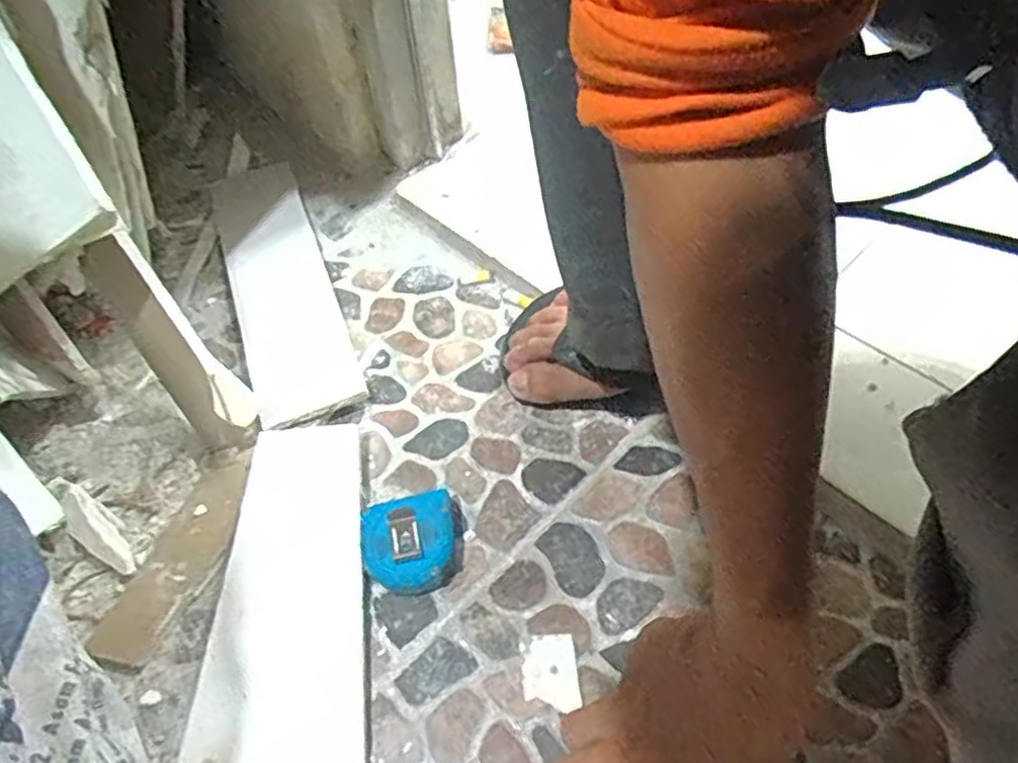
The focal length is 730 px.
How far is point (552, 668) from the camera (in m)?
0.442
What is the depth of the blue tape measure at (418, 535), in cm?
47.7
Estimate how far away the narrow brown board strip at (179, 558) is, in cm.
49.7
